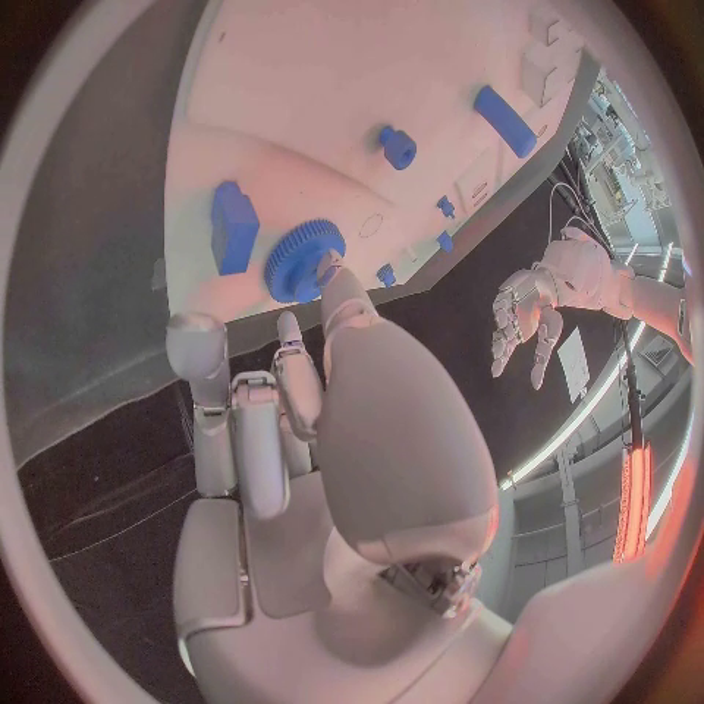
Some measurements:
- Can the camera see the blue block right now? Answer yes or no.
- yes
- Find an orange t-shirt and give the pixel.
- orange t-shirt not found
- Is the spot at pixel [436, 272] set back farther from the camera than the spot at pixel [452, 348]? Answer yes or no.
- no
